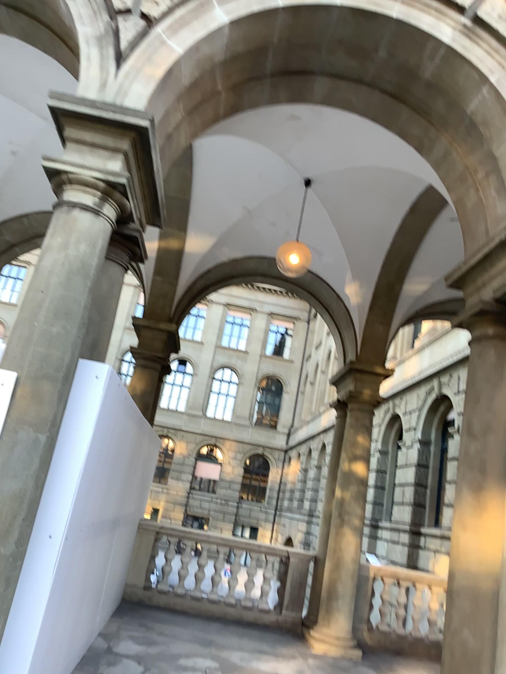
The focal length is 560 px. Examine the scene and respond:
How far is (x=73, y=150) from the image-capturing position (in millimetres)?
3348

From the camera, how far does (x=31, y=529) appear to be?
3059 millimetres

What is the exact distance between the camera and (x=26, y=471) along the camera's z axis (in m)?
2.89

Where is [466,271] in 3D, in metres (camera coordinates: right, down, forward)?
(1.68, -0.46, 4.38)

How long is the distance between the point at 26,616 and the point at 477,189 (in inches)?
164

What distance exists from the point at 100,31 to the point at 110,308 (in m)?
1.80

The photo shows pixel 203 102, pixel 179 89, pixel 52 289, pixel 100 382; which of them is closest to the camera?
pixel 52 289

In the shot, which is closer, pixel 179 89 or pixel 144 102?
pixel 144 102

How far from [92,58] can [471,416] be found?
349cm

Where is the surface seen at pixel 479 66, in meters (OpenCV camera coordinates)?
(1.54, -1.79, 3.79)

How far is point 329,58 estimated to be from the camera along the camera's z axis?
427cm

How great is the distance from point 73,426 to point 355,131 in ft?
11.4

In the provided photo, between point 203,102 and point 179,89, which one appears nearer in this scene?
point 179,89

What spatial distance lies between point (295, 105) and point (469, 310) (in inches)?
89.2

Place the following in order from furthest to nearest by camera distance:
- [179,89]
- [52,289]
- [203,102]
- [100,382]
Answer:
[203,102]
[179,89]
[100,382]
[52,289]

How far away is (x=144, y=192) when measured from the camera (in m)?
3.80

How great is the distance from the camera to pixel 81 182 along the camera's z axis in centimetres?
330

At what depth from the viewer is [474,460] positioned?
3762mm

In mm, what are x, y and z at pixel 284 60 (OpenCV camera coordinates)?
(248, -2052, 4266)

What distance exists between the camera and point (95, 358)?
12.3 feet

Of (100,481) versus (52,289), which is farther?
(100,481)

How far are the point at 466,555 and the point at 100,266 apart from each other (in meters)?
3.04

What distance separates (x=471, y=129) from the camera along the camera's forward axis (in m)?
4.14
